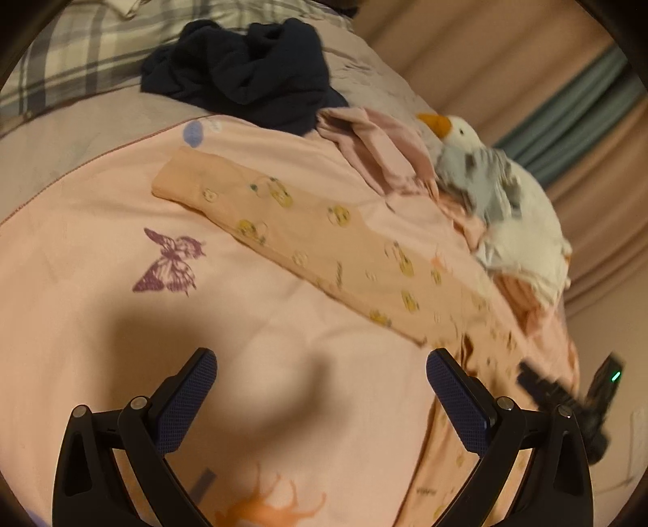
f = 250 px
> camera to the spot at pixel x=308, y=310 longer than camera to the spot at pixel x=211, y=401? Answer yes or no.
yes
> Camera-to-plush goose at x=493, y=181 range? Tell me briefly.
47.9 cm.
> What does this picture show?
It shows a robot gripper held open above a bed scattered with clothes, with a plush bird toy near the curtains.
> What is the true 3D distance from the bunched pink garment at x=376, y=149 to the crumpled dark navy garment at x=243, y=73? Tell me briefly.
20.9 cm or so.
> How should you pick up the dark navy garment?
Pinch a raised fold near its middle and lift slowly, so that the bedding underneath isn't caught too.
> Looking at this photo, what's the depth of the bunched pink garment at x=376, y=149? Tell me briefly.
It's roughly 31.8 cm from the lens.
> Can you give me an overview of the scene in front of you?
I'm looking down at a bed with a pale pink cover and several pieces of clothing or cloth lying on it. A plush bird with an orange beak sits on the far side, near beige and teal curtains. My two dark gripper fingers are open in the foreground, and another dark device with a green light is visible on the right.
